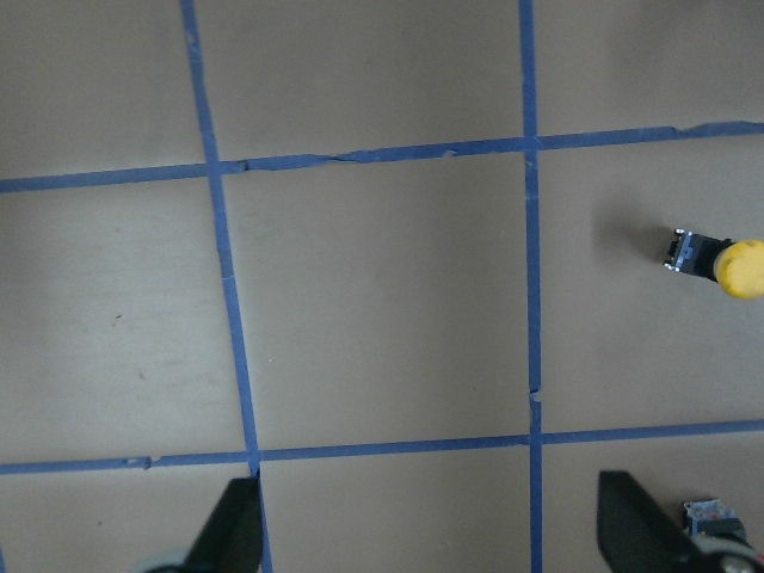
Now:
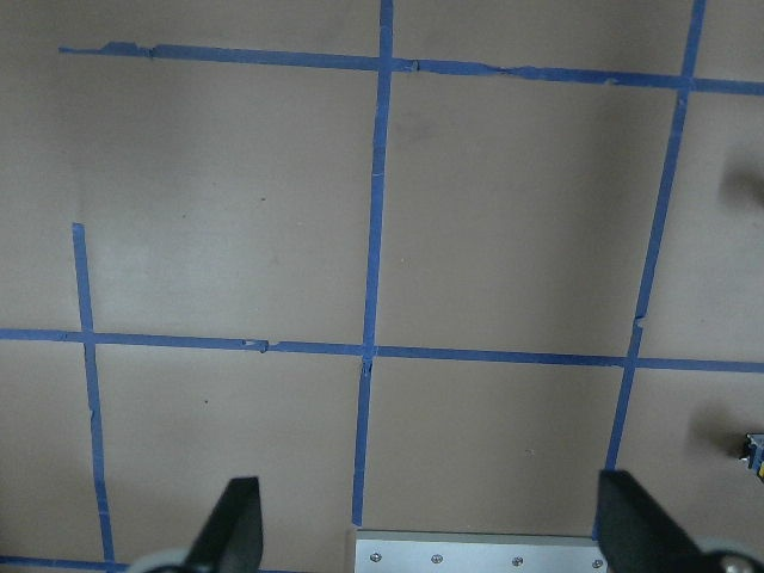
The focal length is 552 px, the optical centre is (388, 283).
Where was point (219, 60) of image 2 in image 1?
[51, 188]
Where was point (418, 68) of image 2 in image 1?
[247, 168]
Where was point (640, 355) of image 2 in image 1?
[544, 430]
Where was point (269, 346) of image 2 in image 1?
[152, 462]
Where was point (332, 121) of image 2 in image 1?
[172, 231]
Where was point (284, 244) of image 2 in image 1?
[147, 358]
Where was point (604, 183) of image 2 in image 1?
[465, 256]
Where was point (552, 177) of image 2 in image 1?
[408, 257]
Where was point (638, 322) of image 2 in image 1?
[534, 397]
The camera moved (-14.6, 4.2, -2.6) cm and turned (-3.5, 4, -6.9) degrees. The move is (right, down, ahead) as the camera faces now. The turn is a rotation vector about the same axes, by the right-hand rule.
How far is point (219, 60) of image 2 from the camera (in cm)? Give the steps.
Match in image 1: (51, 188)
Lens distortion: small
Without the rotation = (51, 188) rotated by (3.5, -4, 6.9) degrees = (7, 103)
Shift in x = 7 - 219 = -212 px
Pixels from centre = 7 - 388 = -381 px
Depth = (focal length · move right - pixels from centre · move ahead) / shift = (552 · (-14.6) - (-381) · (-2.6)) / (-212) = (-8059.2 - 990.6) / (-212) = -9049.8 / (-212) = 42.7 cm
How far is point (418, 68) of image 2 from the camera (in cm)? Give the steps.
Match in image 1: (247, 168)
Lens distortion: small
Without the rotation = (247, 168) rotated by (3.5, -4, 6.9) degrees = (220, 111)
Shift in x = 220 - 418 = -198 px
Pixels from centre = 220 - 388 = -168 px
Depth = (focal length · move right - pixels from centre · move ahead) / shift = (552 · (-14.6) - (-168) · (-2.6)) / (-198) = (-8059.2 - 436.8) / (-198) = -8496 / (-198) = 42.9 cm
